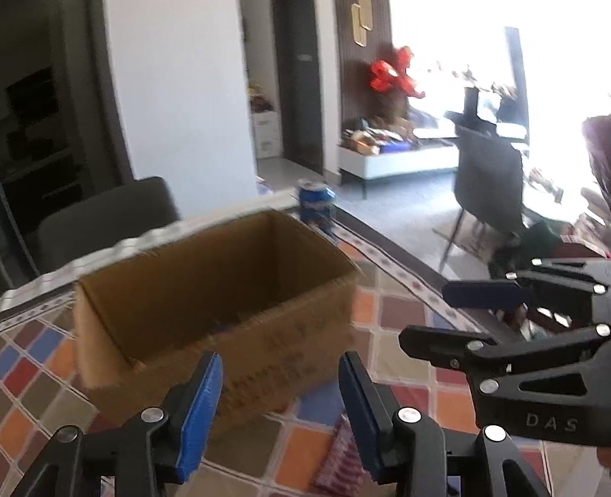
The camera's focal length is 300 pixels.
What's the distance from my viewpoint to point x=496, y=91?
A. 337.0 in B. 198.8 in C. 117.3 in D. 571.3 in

C.

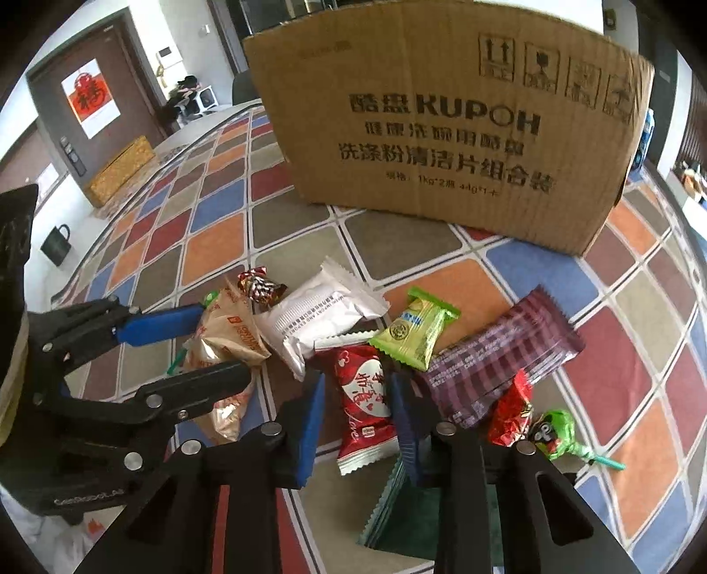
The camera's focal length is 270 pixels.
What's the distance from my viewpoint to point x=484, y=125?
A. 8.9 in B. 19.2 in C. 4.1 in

C.

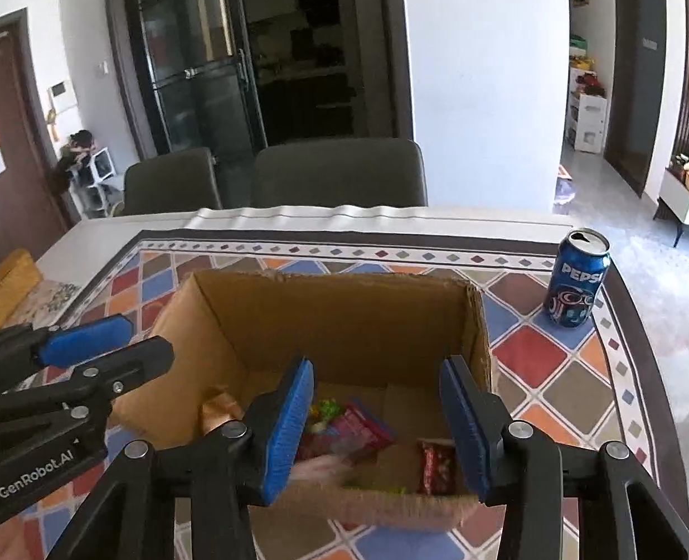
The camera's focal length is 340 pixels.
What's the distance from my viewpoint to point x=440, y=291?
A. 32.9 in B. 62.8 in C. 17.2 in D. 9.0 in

D.

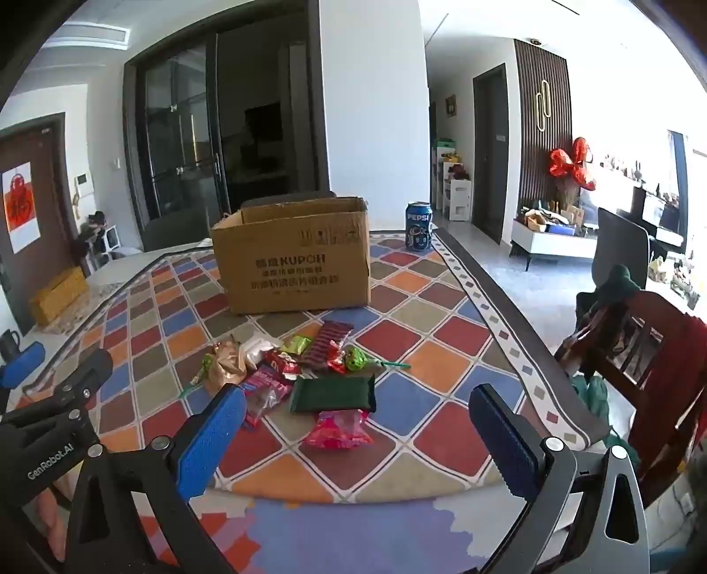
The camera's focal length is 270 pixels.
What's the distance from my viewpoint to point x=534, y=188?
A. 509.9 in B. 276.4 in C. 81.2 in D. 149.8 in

C.

